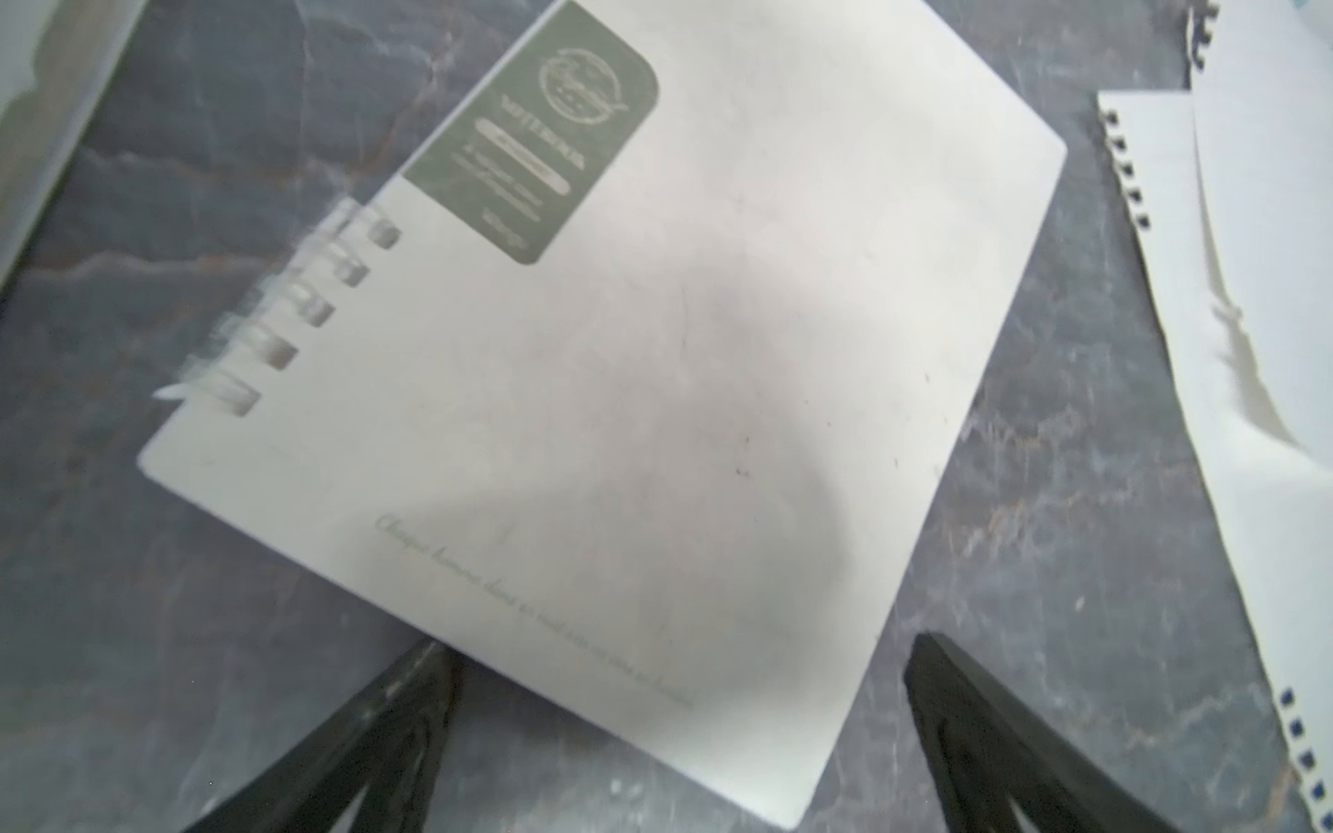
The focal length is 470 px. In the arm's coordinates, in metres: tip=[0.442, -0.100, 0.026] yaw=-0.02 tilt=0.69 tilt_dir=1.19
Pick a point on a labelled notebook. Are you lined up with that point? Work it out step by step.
Labelled notebook: at (599, 435)
Spot straight below the gripper: (655, 644)
Offset right in the picture ≈ -0.014 m
Offset up in the picture ≈ 0.046 m
Picture right, in the arm's axes = (cos(yaw), sin(yaw)) = (cos(-0.02), sin(-0.02)) = (1.000, -0.020)
Picture up, in the arm's axes = (-sin(yaw), cos(yaw)) = (0.020, 1.000)
Move = offset right × picture right + offset up × picture up = -0.014 × (1.000, -0.020) + 0.046 × (0.020, 1.000) = (-0.013, 0.046) m
New position = tip + move = (0.442, -0.100) + (-0.013, 0.046) = (0.429, -0.054) m
Distance to move = √((-0.013)² + 0.046²) = 0.048 m
Lined up (within 0.02 m)? 0.048 ≥ 0.02, so no
